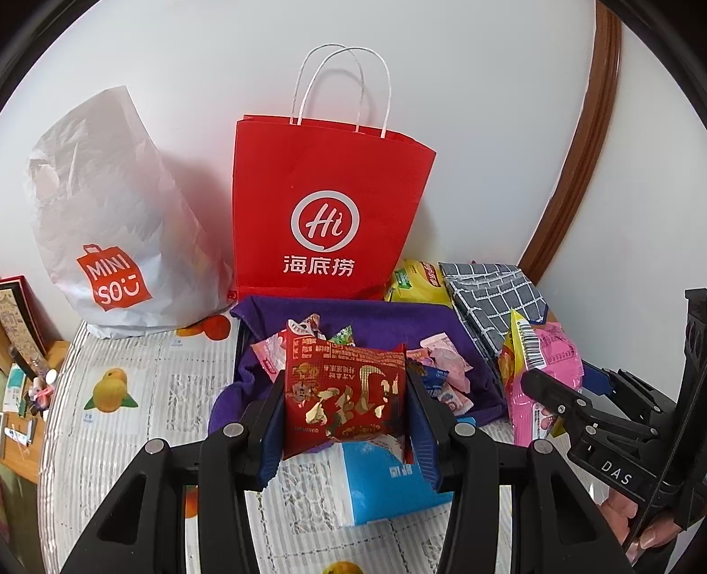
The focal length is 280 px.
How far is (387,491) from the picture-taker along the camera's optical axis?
181mm

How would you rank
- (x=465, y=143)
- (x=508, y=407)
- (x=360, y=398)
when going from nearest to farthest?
(x=360, y=398), (x=508, y=407), (x=465, y=143)

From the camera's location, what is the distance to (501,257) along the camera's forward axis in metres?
0.62

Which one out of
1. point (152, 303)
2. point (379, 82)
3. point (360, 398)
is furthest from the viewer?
point (379, 82)

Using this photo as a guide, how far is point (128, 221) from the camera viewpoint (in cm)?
19.7

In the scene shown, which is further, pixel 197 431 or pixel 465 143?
pixel 465 143

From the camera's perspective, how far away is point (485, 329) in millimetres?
390

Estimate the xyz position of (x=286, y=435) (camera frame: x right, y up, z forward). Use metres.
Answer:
(-0.024, -0.053, 0.086)

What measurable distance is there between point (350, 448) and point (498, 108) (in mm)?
560

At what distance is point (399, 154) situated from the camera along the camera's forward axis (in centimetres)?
28.4

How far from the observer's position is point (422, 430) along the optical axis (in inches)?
3.07

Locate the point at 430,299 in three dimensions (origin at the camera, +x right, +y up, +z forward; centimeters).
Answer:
(13.2, -2.0, 46.2)

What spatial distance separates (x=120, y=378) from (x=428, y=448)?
365 millimetres

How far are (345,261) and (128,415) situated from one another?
1.127 ft

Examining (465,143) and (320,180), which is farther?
(465,143)

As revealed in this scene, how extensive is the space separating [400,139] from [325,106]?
11.5 centimetres

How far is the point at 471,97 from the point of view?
35.1 centimetres

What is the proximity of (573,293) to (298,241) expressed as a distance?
648 mm

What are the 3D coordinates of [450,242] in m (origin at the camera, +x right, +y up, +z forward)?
(0.203, 0.096, 0.549)

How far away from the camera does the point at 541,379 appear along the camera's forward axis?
5.34 inches

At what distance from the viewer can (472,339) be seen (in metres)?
0.41

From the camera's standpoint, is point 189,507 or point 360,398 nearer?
point 360,398

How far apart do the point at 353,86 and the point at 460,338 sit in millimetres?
410
